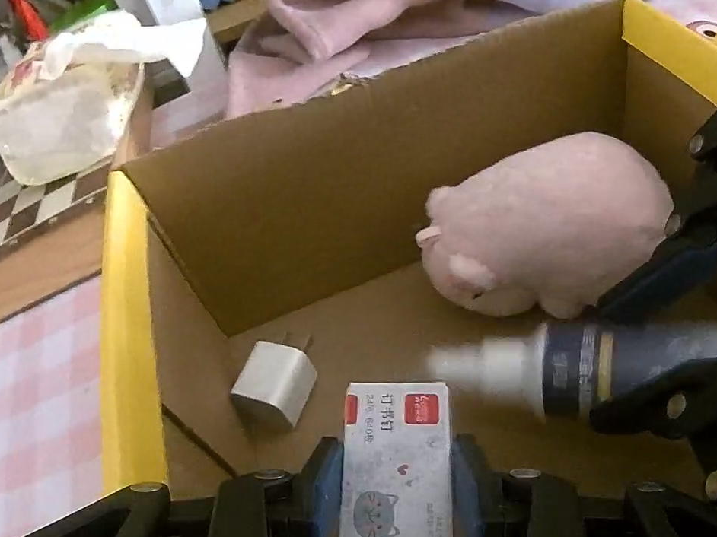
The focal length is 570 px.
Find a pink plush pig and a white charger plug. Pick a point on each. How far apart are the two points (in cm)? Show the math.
Pink plush pig: at (545, 236), depth ≈ 21.3 cm
White charger plug: at (275, 384), depth ≈ 23.3 cm
Difference across the image ≈ 12.4 cm
Depth difference = 23.3 − 21.3 = 2.0 cm
Total distance = √(difference across the image² + depth difference²) = √(12.4² + 2.0²) = 12.6 cm
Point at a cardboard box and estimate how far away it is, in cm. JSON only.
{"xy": [126, 319], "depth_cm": 15.5}
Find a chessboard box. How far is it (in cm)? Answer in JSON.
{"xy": [30, 242], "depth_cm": 30.8}
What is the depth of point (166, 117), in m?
0.452
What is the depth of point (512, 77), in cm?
22.5
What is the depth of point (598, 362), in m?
0.172
